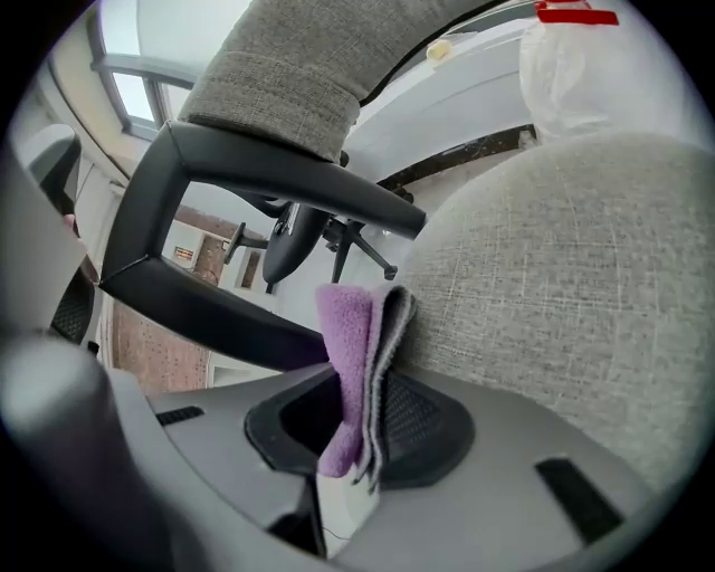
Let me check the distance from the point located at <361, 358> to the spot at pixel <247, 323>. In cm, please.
7 centimetres or so.
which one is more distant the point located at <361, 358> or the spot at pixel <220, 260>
The farther one is the spot at pixel <220, 260>.
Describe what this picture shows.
A wide-angle view from a gripper shows purple and grey fabric between its jaws, with grey woven upholstery, a black armrest-like frame and an office-like room with a window behind.
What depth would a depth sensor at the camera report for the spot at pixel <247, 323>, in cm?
Close to 9 centimetres.
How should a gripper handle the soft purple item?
Pinch it firmly enough that the soft fabric doesn't slip, and lift it slowly so it doesn't snag on anything.
